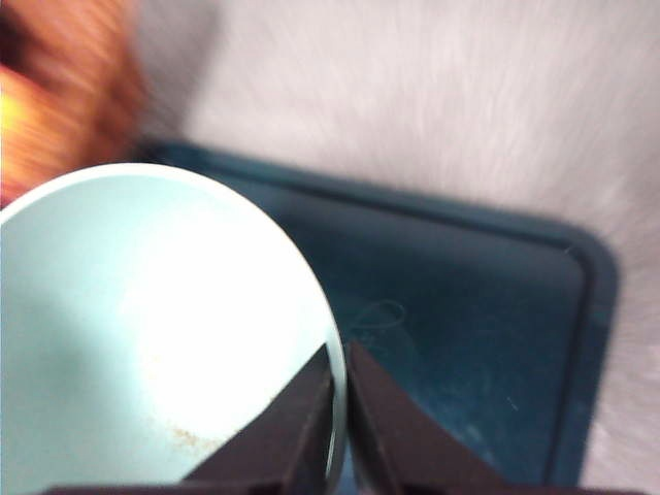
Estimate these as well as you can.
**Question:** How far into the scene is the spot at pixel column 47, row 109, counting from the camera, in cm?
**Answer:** roughly 23.5 centimeters

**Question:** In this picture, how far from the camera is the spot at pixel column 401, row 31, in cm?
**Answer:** roughly 26.5 centimeters

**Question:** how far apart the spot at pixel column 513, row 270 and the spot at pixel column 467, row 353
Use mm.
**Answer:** roughly 45 millimeters

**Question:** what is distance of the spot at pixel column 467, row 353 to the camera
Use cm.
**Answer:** roughly 21.8 centimeters

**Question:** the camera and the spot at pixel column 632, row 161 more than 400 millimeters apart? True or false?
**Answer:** false

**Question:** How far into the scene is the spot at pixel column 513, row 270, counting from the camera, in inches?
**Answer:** roughly 8.7 inches

